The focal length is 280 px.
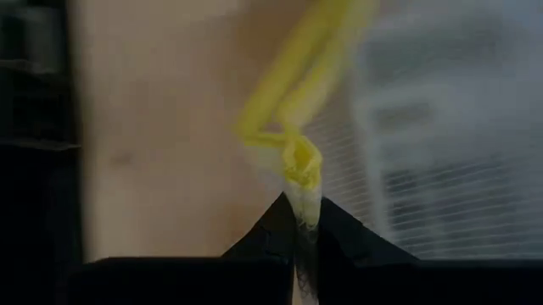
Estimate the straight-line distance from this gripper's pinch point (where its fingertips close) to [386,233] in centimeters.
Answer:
6.3

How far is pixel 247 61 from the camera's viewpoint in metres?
0.172

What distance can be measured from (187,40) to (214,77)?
0.108 feet

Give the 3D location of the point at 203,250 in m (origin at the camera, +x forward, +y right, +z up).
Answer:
(0.146, -0.038, -0.051)

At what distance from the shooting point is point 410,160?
14.8 centimetres

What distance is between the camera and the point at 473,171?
0.144 meters

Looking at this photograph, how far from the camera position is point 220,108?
0.554 feet

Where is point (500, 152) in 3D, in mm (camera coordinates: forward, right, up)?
(144, 119, 1)

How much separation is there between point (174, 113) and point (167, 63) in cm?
3.5

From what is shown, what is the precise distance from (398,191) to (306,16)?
0.119 metres

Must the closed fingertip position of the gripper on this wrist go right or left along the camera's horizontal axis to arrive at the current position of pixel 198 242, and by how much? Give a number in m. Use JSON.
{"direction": "left", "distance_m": 0.051}

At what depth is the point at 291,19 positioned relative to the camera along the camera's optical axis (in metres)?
0.174

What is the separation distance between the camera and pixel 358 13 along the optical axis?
0.164 meters

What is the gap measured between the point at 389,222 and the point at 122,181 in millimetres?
152

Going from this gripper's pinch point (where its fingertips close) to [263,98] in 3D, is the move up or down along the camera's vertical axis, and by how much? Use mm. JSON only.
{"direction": "up", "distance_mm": 51}

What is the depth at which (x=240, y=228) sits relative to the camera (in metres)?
0.148

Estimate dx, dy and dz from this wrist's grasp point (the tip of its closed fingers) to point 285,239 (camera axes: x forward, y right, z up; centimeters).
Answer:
(-4.4, -0.8, -0.2)

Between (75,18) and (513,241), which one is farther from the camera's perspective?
(75,18)

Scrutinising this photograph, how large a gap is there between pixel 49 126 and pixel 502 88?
0.251 m

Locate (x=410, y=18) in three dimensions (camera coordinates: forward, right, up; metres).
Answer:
(0.163, 0.081, 0.081)

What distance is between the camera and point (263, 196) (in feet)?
0.506

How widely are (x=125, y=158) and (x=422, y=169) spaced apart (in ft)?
0.561

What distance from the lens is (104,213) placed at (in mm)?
158
